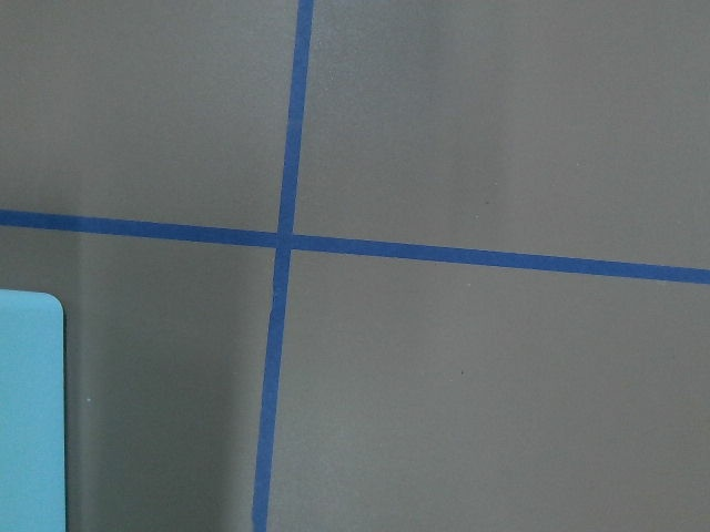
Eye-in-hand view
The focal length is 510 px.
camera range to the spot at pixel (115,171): 33.4 cm
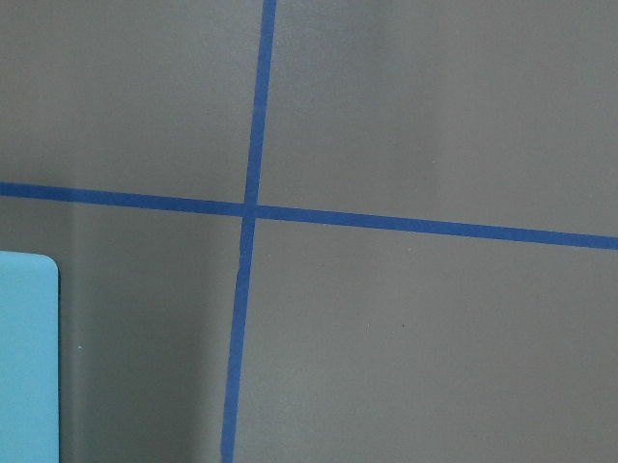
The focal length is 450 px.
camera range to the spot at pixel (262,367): 34.2 cm
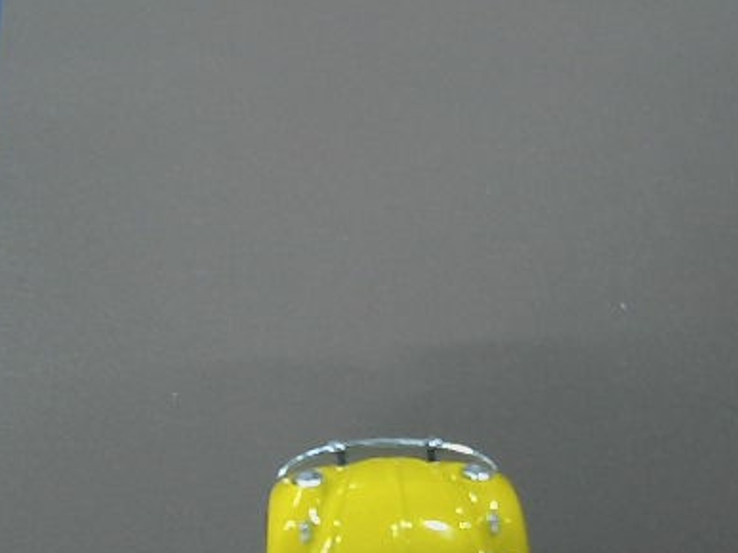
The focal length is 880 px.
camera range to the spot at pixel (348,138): 25.5 cm
